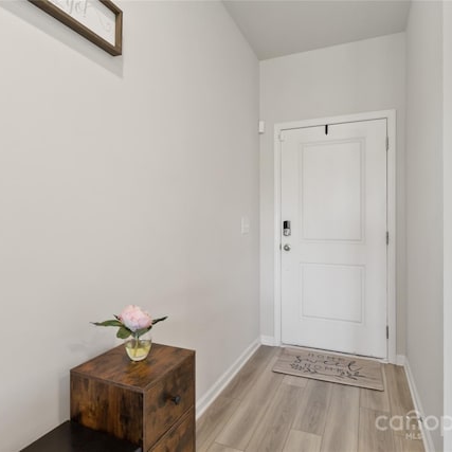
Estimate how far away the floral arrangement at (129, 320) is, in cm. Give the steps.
Edge pixels: (91, 323), (167, 317)
True span ≈ 25.7 cm
Span in the image = sqrt((167 - 91)^2 + (323 - 317)^2) = 76 px
Focal length ≈ 320 px
Distance = focal length * true span / span in the image = 320 * 25.7 / 76 = 108.2 cm
